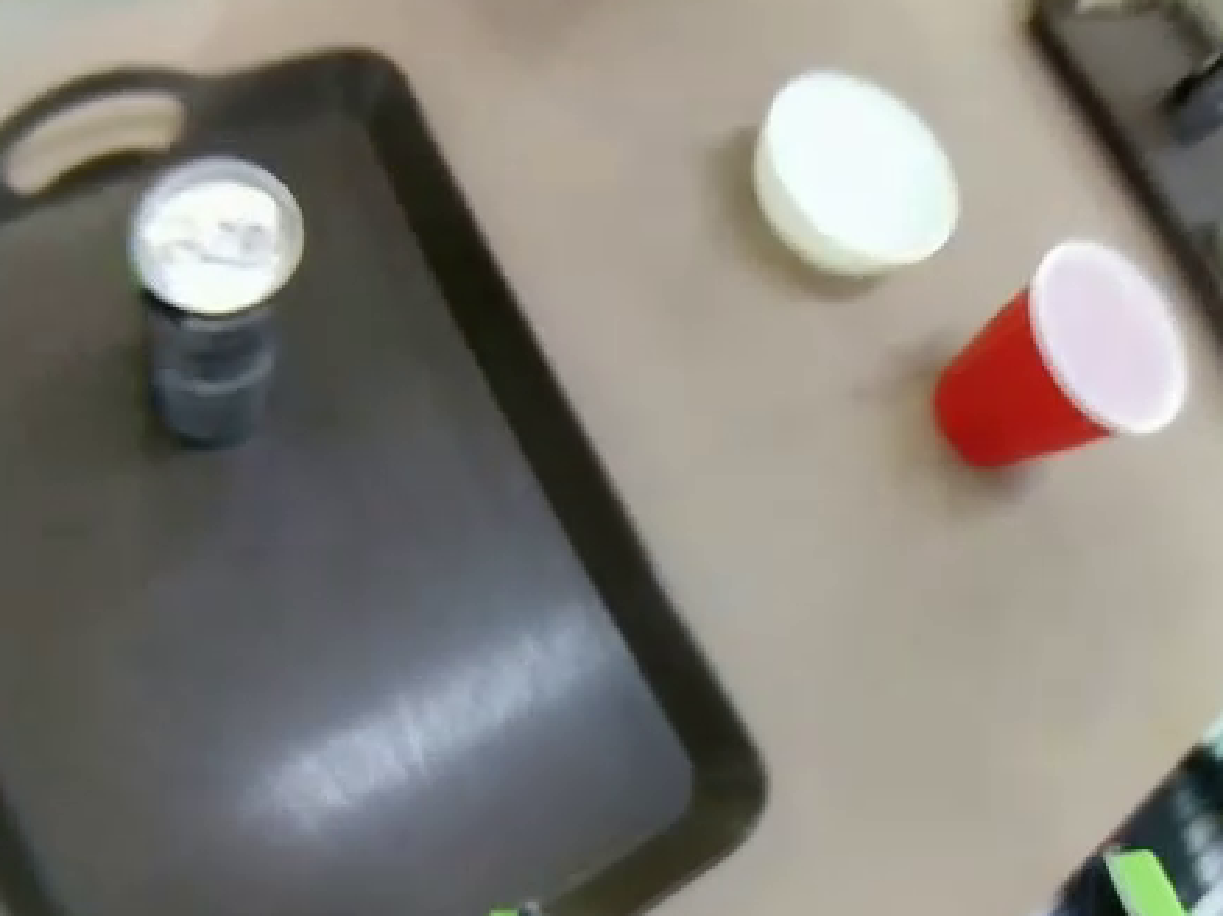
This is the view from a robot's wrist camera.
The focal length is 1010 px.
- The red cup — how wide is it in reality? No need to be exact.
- Approx. 0.08 m
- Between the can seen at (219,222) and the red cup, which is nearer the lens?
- The can
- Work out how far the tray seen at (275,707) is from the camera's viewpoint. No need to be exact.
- Approx. 0.34 m
